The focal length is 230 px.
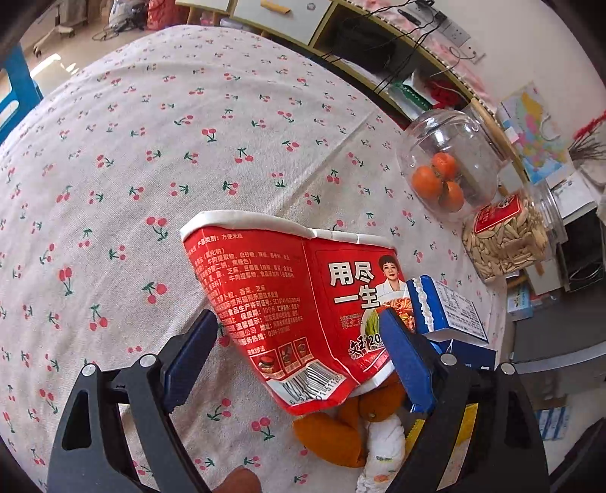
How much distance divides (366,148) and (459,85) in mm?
590

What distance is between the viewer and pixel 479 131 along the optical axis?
0.157 m

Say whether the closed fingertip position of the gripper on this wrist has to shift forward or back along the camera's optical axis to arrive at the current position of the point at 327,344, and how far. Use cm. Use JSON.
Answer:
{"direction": "back", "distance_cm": 2.9}

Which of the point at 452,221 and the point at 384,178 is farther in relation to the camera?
the point at 452,221

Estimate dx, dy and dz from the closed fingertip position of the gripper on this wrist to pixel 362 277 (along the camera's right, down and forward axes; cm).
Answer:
(3.8, -1.9, 0.4)

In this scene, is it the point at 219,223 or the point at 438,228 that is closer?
the point at 219,223

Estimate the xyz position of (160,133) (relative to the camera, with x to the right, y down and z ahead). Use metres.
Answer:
(-0.110, -0.093, 0.145)

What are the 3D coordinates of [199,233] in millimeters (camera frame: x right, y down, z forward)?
(-37, -7, 81)

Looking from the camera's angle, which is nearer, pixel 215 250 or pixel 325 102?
pixel 215 250

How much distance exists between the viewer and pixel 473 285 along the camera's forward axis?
0.237m

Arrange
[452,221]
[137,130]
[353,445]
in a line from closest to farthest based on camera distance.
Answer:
[353,445]
[137,130]
[452,221]

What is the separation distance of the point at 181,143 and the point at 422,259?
23.9 centimetres

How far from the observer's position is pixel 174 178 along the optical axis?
0.456 feet

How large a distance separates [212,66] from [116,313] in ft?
0.858

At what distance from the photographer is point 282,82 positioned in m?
0.215

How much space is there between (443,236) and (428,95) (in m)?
0.636

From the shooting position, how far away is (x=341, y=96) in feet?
0.799

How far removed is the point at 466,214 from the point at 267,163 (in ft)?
0.801

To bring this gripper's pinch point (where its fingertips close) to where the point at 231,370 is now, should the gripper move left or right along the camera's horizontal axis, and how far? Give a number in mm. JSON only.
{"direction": "left", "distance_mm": 38}

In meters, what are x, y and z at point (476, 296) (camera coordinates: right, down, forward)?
(0.231, 0.059, 0.233)

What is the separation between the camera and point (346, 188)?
7.69 inches

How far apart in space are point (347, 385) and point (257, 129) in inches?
7.62

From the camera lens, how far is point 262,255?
0.295 feet

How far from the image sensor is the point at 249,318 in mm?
77

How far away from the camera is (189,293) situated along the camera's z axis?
121 mm

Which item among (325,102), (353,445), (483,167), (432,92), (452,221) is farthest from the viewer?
(432,92)

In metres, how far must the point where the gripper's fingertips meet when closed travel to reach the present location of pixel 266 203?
0.076
